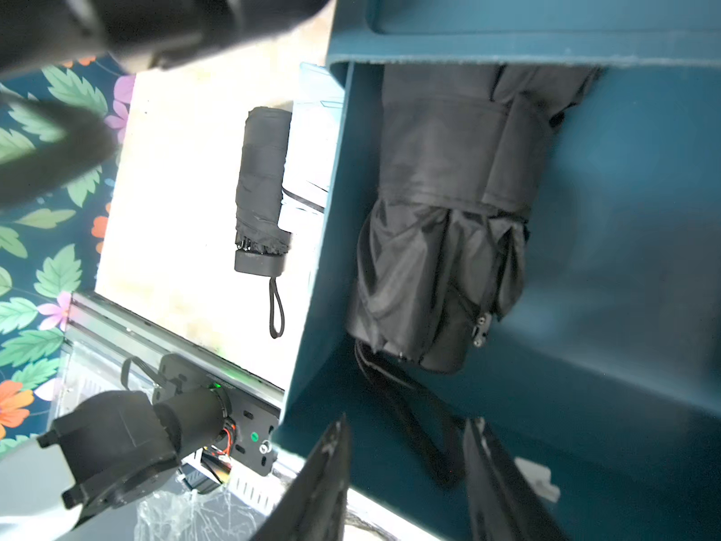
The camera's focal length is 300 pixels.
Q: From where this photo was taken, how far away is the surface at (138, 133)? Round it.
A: Roughly 50 cm
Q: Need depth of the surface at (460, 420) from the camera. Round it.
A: Roughly 14 cm
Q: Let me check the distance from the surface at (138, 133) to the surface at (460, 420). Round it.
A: Roughly 58 cm
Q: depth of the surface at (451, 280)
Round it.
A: Roughly 11 cm
